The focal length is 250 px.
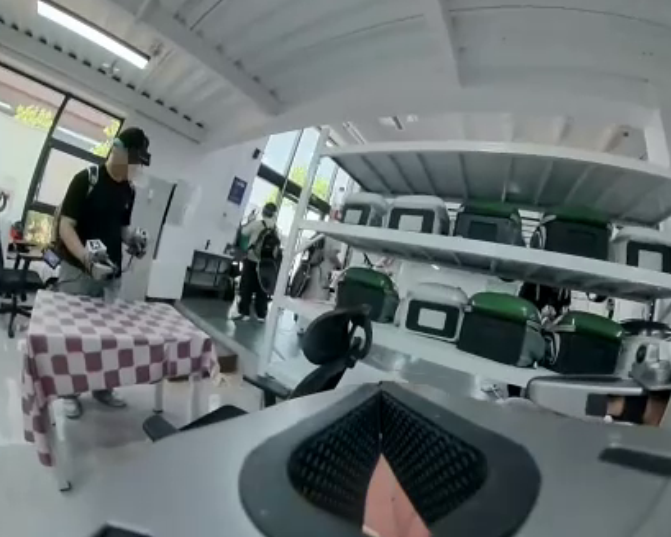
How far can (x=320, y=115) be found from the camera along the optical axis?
212.2cm

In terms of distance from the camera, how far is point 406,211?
3.753 ft

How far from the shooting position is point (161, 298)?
125.10 inches

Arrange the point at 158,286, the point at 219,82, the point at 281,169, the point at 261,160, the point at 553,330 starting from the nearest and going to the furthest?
the point at 553,330, the point at 219,82, the point at 158,286, the point at 261,160, the point at 281,169

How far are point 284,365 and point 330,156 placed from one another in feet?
3.92

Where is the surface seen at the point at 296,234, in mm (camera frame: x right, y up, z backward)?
(-206, 177, -1280)

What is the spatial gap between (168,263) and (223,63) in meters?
2.59

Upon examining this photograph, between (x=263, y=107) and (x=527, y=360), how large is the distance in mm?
2945

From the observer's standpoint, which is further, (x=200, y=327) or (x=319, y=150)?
(x=200, y=327)

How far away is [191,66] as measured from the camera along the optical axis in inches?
79.58

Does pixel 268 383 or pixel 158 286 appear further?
pixel 158 286

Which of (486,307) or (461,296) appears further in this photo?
(461,296)

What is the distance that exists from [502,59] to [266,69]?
2.02m

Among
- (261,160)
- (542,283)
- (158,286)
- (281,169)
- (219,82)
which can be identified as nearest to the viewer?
(542,283)

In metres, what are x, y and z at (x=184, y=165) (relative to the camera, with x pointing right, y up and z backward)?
(-2.309, 1.510, -3.347)

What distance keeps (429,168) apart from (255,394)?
2170mm

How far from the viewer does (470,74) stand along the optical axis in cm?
129.3

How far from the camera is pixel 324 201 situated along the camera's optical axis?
226.59 inches

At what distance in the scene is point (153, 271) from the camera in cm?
304.5

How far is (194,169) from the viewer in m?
3.49

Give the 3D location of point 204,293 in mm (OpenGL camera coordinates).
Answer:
(-2119, -406, -3854)

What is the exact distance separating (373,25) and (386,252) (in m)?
1.58

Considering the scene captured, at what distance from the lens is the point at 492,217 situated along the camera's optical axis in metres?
0.90
